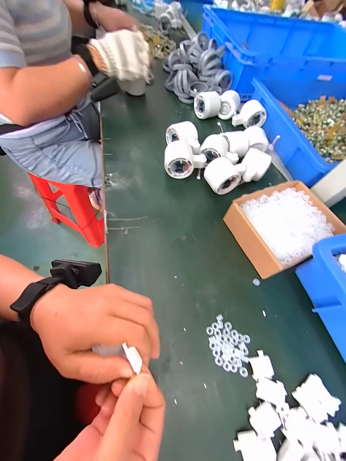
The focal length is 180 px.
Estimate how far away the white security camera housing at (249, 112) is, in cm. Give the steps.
Edge pixels: (232, 117), (266, 117)
Physical span ~ 9.5 cm
Span in the image = 266 - 232 = 34 px
Distance from the camera = focal length * physical span / span in the image = 180 * 9.5 / 34 = 50.3 cm
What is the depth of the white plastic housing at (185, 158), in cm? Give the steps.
Edge pixels: (164, 159), (206, 159)
Physical span ~ 8.8 cm
Span in the image = 206 - 164 = 42 px
Distance from the camera = focal length * physical span / span in the image = 180 * 8.8 / 42 = 37.7 cm
